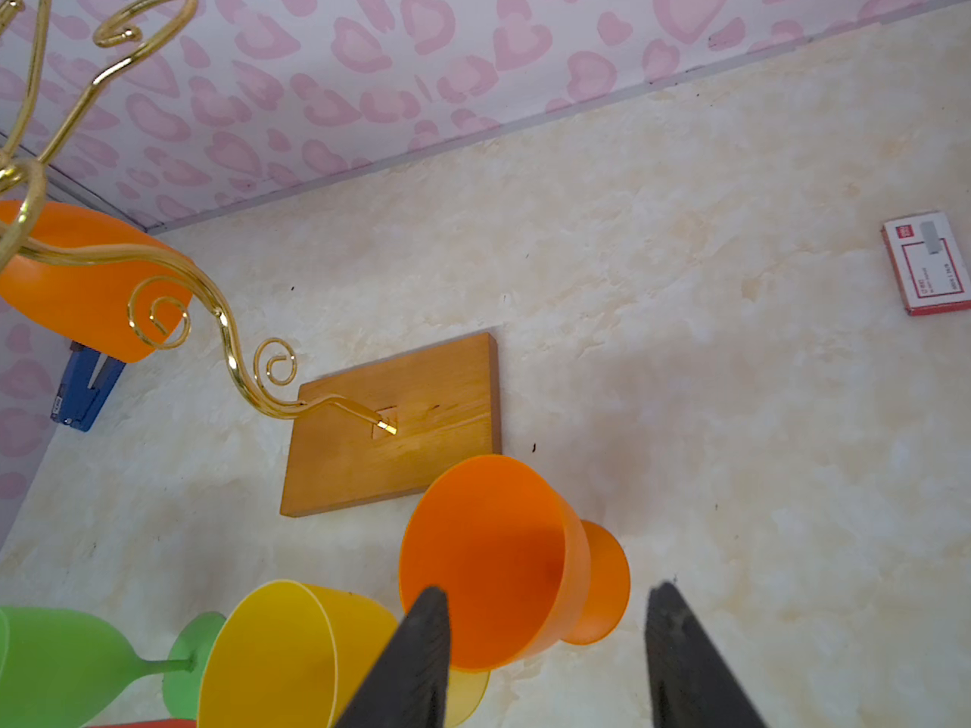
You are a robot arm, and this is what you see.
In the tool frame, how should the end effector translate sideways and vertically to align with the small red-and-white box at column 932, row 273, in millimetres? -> Right by 274mm, then down by 42mm
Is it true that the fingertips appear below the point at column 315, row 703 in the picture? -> No
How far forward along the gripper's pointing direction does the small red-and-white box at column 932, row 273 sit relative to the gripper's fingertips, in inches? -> 10.9in
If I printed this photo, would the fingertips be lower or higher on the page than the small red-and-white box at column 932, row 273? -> Lower
